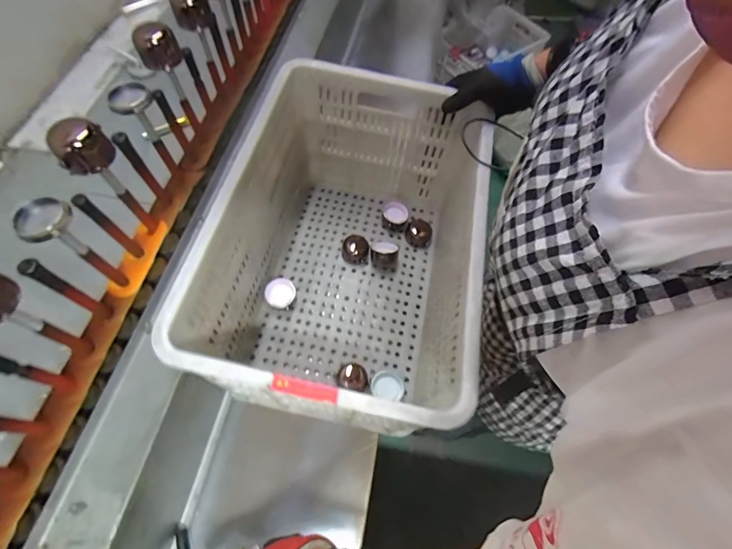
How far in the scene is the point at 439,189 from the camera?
0.805 m

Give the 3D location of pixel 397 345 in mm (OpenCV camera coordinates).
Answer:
(61, 137, 711)

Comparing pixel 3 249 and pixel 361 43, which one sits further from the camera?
pixel 361 43

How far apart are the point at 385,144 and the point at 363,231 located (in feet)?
0.631

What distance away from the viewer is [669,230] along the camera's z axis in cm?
16.1

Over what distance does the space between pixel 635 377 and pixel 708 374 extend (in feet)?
0.105

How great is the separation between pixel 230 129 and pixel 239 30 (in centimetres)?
23.7

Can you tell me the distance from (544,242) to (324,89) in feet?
1.853

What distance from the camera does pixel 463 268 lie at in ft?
2.685

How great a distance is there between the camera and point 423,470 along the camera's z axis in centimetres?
78.8

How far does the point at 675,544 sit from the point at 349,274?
651 millimetres

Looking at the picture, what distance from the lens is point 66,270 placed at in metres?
0.684

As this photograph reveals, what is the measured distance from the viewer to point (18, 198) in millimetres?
656

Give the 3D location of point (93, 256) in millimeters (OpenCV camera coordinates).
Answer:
(-354, -24, 477)

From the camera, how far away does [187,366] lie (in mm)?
386

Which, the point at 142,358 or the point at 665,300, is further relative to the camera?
the point at 142,358

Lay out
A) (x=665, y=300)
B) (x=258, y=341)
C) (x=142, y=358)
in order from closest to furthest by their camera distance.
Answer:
(x=665, y=300)
(x=142, y=358)
(x=258, y=341)

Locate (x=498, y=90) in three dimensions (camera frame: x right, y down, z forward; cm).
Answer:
(20.0, -27.7, 55.2)

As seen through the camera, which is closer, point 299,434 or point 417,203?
point 299,434

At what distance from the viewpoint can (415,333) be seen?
0.722 metres

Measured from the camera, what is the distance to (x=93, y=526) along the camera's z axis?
42.7 centimetres

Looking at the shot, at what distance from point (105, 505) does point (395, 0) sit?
1.647 metres

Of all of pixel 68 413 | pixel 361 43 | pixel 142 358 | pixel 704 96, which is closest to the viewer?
pixel 704 96
